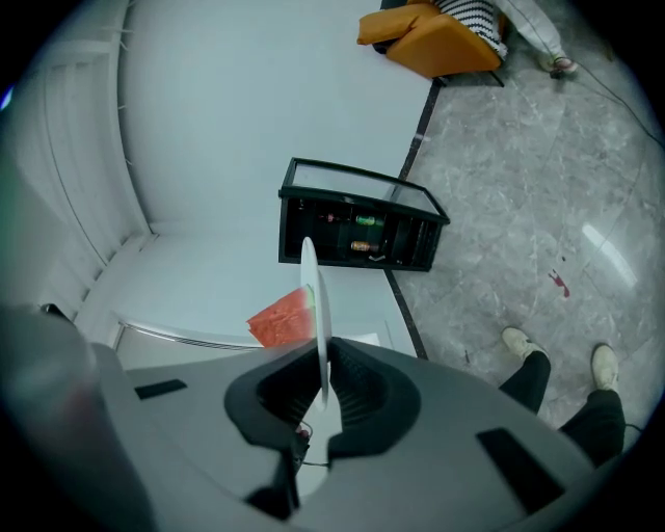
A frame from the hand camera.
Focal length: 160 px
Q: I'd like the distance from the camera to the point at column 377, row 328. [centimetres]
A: It's 107.3 cm away.
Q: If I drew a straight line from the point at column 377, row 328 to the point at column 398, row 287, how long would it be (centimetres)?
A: About 49.3 cm apart.
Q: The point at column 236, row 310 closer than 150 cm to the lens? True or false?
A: True
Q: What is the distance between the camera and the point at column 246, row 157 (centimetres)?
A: Roughly 110.6 cm from the viewpoint.
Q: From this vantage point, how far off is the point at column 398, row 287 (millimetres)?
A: Around 1384 mm.
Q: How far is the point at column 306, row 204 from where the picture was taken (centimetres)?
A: Approximately 84.6 cm.
